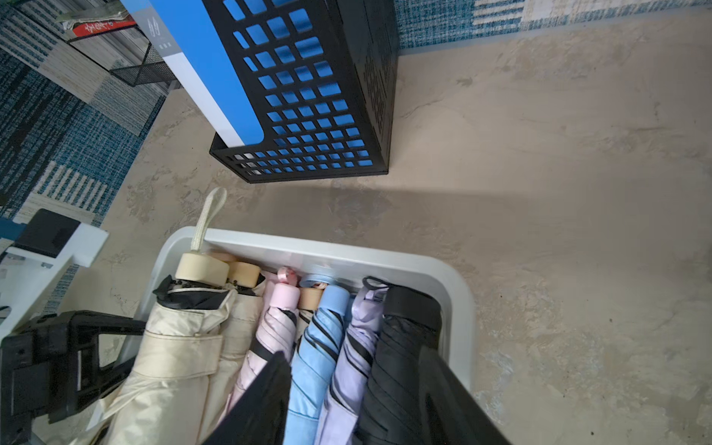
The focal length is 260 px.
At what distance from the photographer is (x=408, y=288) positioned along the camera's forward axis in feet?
0.681

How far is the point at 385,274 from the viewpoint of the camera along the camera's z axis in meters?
0.203

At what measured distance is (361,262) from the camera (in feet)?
0.642

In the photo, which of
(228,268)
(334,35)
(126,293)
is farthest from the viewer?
(126,293)

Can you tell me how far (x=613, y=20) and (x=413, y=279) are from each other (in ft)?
1.488

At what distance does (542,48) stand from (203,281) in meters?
0.513

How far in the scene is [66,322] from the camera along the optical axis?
0.187 m

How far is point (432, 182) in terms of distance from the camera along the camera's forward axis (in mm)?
352

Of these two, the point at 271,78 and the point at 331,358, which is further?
the point at 271,78

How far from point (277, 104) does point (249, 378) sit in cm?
25.5

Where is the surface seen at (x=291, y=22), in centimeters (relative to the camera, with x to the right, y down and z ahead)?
(-5.1, -14.7, 20.0)

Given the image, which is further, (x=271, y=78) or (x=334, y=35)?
(x=271, y=78)

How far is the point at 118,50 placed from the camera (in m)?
0.604

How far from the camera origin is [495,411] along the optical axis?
0.249 metres

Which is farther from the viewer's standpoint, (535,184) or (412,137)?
(412,137)

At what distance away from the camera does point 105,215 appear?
627mm

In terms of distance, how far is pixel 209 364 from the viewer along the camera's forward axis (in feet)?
0.703

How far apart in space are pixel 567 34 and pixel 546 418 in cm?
45.1

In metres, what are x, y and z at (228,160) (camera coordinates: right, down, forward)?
(-0.200, -0.091, 0.399)

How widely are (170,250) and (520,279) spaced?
1.193 ft

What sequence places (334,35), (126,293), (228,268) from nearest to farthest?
(334,35) < (228,268) < (126,293)

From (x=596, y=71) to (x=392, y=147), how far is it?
0.272 m

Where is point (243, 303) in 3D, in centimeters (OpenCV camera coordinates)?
(-11.0, 7.3, 24.9)
